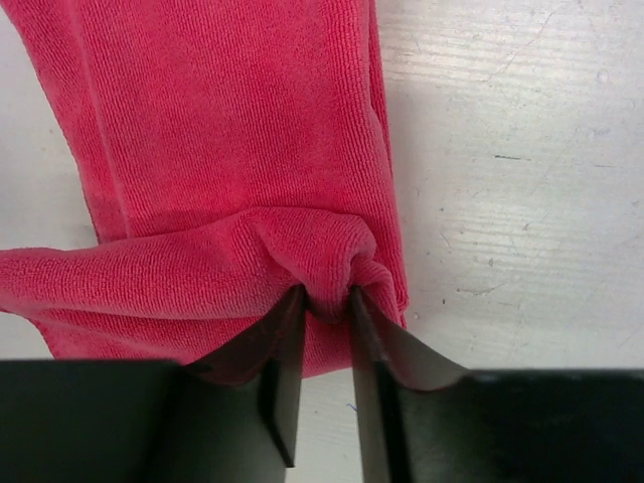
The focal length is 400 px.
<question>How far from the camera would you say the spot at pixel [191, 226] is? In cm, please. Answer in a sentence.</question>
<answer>From the viewpoint of this photo, the spot at pixel [191, 226] is 16.9 centimetres away.</answer>
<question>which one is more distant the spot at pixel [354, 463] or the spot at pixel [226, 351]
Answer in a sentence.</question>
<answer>Of the spot at pixel [354, 463] and the spot at pixel [226, 351], the more distant from the viewpoint is the spot at pixel [354, 463].</answer>
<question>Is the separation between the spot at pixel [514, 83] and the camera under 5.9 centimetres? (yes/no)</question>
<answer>no</answer>
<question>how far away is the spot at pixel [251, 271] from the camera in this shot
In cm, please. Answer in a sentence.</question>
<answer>In this image, the depth of the spot at pixel [251, 271] is roughly 14.1 centimetres.</answer>
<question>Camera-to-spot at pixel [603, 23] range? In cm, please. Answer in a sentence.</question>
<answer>Along the camera's viewing axis, the spot at pixel [603, 23] is 13.4 centimetres out.</answer>
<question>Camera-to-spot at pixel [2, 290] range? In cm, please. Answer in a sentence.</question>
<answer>The distance between the camera and the spot at pixel [2, 290] comes out to 13.9 centimetres.</answer>
